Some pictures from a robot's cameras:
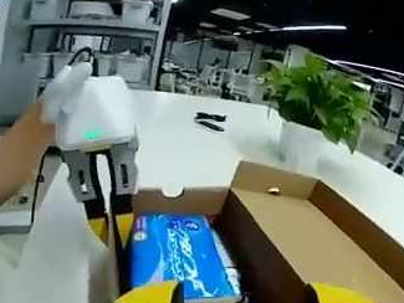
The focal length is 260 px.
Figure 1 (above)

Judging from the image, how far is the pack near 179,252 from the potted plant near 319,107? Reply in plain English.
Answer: I get 570 mm.
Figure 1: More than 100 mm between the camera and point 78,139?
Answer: Yes
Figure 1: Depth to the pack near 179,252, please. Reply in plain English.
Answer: I'd estimate 254 mm.
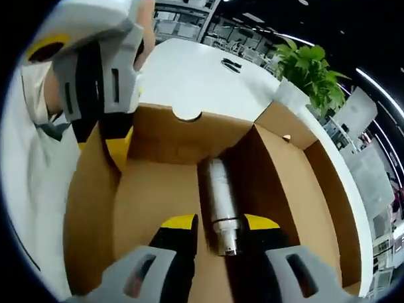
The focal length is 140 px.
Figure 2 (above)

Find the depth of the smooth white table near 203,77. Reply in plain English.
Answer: 440 mm or so.
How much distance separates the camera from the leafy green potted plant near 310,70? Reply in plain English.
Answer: Approximately 325 mm.
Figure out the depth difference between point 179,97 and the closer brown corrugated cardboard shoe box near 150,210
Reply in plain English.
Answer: The gap is 168 mm.
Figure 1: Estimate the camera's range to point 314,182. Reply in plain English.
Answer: 394 mm from the camera.
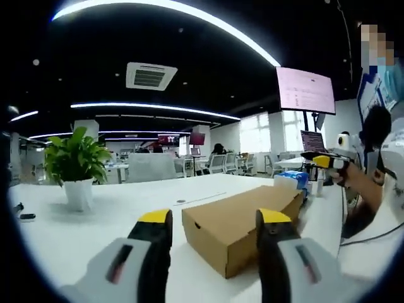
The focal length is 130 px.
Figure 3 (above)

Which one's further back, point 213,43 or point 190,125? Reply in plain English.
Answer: I think point 190,125.
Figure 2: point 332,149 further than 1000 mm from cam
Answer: No
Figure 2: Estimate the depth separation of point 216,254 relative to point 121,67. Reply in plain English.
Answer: 57 mm more distance.
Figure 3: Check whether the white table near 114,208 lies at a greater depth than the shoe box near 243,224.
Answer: Yes
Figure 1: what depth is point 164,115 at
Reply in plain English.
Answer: Point 164,115 sits about 1092 mm away.
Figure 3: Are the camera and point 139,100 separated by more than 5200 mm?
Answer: No
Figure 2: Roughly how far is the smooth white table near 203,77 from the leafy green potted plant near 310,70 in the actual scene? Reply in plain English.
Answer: My estimate is 397 mm.
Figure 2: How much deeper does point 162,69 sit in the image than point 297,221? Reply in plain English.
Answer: 313 mm, approximately.
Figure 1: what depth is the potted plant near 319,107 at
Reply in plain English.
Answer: 652 mm from the camera.
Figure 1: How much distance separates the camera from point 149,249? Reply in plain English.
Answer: The depth is 251 mm.
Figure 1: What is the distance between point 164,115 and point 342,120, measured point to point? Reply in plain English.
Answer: approx 706 mm
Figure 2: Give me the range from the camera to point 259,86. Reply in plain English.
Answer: Looks like 624 mm.
